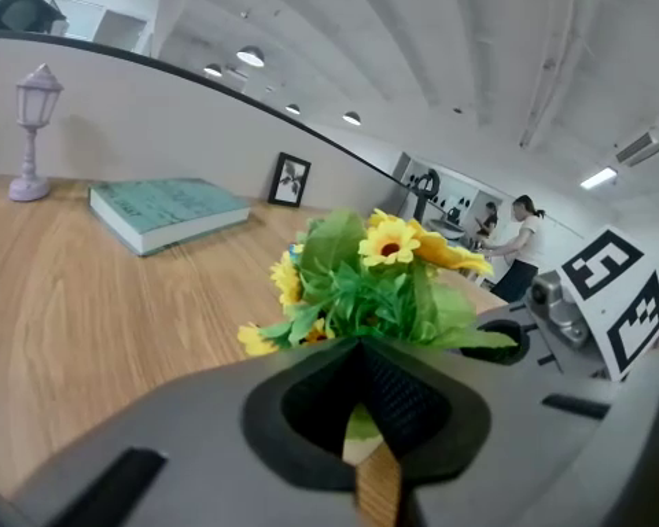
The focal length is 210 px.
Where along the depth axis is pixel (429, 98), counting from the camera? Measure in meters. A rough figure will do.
3.6
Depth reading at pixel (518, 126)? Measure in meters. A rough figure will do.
2.7
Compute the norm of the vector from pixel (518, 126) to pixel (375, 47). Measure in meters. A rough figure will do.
3.4
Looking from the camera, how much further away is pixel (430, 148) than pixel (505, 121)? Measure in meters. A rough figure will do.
1.8
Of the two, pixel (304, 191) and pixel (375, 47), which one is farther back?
pixel (375, 47)
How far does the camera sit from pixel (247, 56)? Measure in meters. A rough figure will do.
2.3
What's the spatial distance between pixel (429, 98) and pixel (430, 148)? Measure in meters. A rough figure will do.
1.3
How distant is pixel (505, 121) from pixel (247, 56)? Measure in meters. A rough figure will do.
5.2
